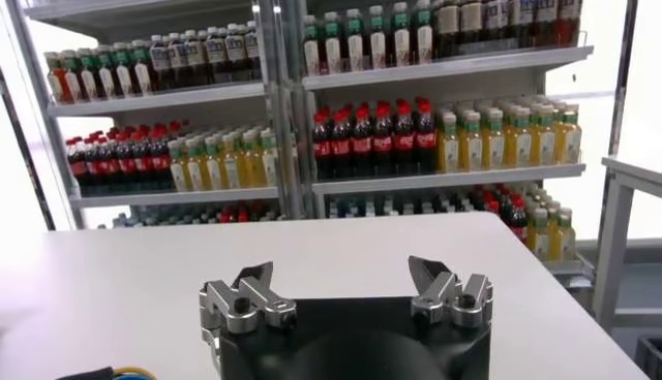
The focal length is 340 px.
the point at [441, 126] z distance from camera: 116 centimeters
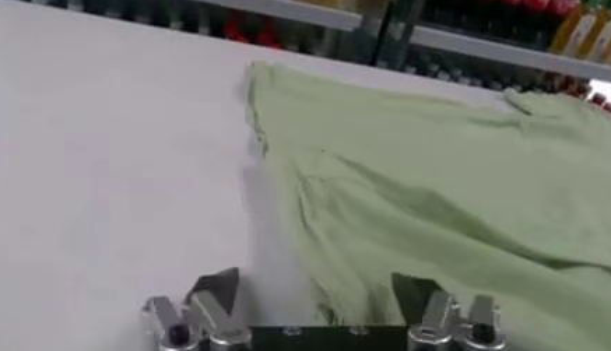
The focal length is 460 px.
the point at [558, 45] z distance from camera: 120 centimeters
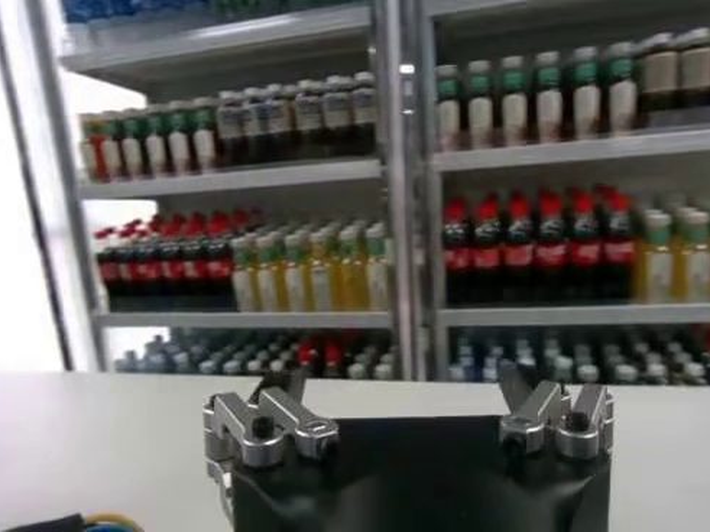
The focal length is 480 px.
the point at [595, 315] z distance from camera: 100 centimeters
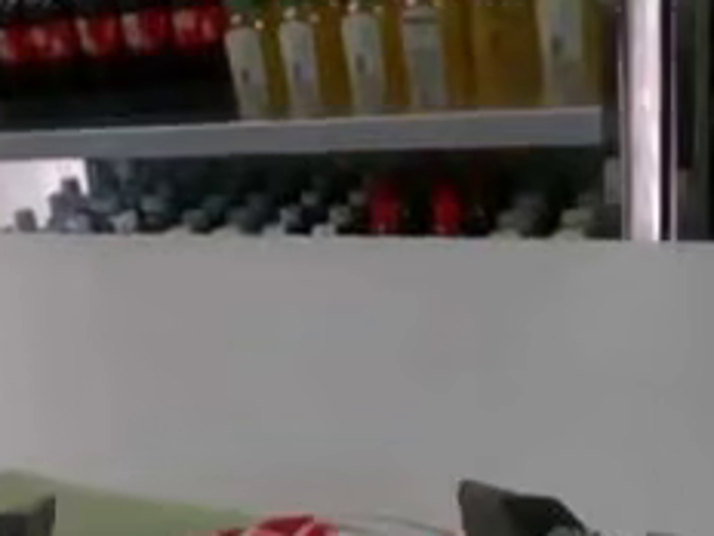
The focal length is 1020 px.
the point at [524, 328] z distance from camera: 51 centimeters
